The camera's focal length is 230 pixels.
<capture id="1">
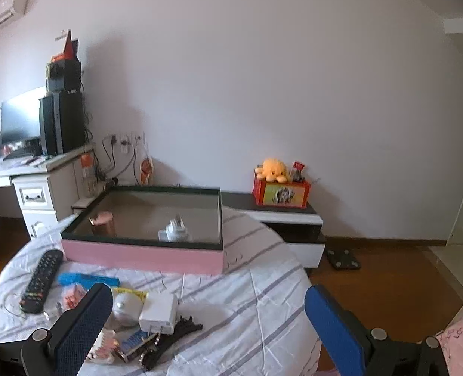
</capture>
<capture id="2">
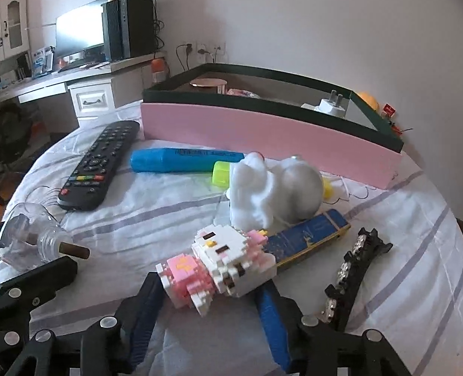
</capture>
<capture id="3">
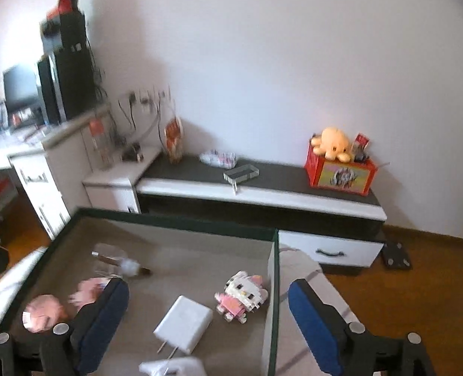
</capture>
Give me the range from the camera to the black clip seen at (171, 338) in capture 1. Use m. It's roughly 0.2 m from the lens.
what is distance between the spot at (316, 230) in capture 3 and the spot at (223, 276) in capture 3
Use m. ~0.8 m
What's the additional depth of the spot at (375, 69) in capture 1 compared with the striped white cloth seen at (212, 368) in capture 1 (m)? Looks like 1.1 m.
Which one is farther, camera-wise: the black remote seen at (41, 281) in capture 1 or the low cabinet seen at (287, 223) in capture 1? That would be the low cabinet.
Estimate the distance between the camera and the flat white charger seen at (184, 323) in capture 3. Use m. Depth: 0.2 m.
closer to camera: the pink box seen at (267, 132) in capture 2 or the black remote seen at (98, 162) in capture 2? The black remote is nearer the lens.
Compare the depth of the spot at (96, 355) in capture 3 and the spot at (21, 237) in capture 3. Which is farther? The spot at (21, 237) in capture 3 is more distant.
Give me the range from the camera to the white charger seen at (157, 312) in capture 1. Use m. The depth is 0.2 m.
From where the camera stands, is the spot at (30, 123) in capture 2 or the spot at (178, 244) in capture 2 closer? That's the spot at (178, 244) in capture 2.
